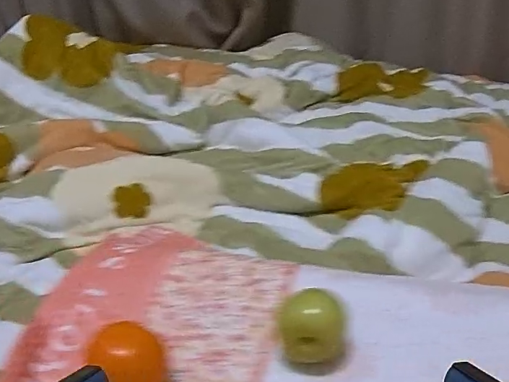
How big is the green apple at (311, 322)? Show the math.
Real size ≈ 5.4 cm
Endpoints: (309, 289), (315, 363)
Apparent size = sqrt((315 - 309)^2 + (363 - 289)^2) = 74 px
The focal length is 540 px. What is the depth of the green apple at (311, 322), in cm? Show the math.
Depth = focal length * real size / apparent size = 540 * 5.4 / 74 = 39.4 cm
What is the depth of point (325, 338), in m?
0.376
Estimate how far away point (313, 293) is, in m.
0.389
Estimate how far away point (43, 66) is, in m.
1.079
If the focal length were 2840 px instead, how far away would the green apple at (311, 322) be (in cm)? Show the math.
Depth = focal length * real size / apparent size = 2840 * 5.4 / 74 = 207.2 cm
